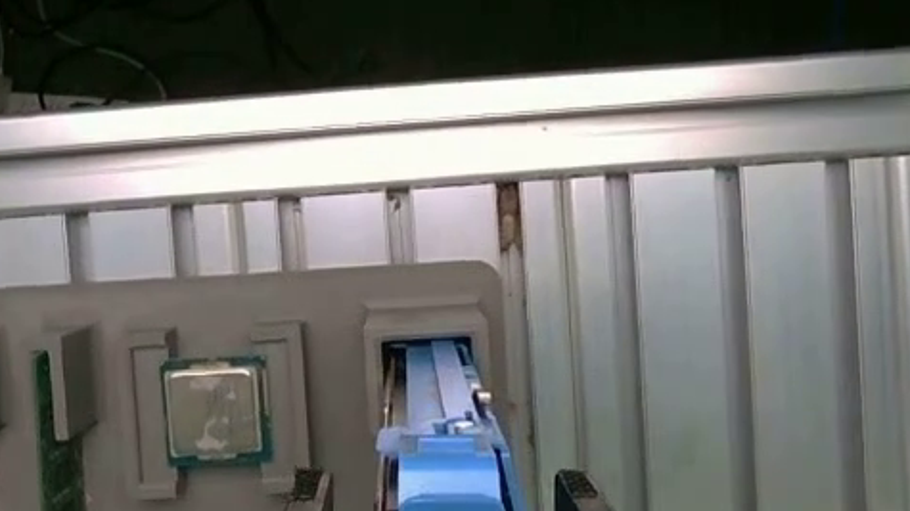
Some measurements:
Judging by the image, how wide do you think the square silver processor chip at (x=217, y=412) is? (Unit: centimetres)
Roughly 3.5 centimetres.

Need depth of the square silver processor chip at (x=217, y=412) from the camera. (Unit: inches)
Roughly 10.3 inches.

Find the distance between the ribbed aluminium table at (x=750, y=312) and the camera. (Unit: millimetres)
Roughly 276 millimetres.

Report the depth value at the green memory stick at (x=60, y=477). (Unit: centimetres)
Roughly 25.8 centimetres.

